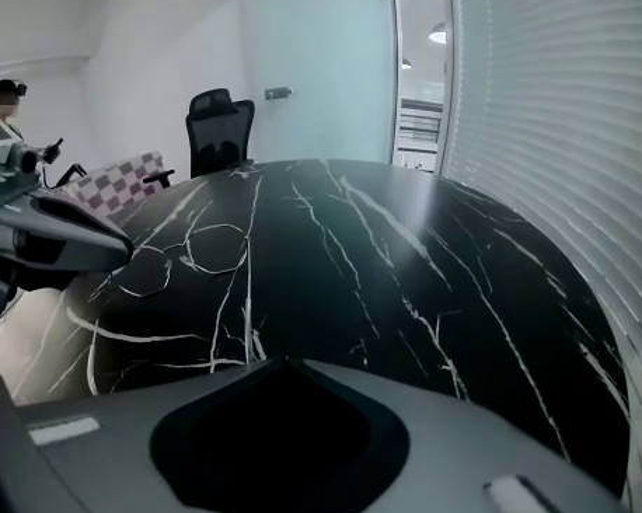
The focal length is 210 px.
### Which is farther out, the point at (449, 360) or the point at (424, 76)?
Between the point at (449, 360) and the point at (424, 76), the more distant from the lens is the point at (424, 76).

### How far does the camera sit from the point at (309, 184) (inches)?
The point at (309, 184) is at a depth of 15.2 in.

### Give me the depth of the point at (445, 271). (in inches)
In this image, the depth of the point at (445, 271) is roughly 7.3 in.

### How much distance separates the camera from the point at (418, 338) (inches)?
Along the camera's viewing axis, the point at (418, 338) is 5.2 in out.

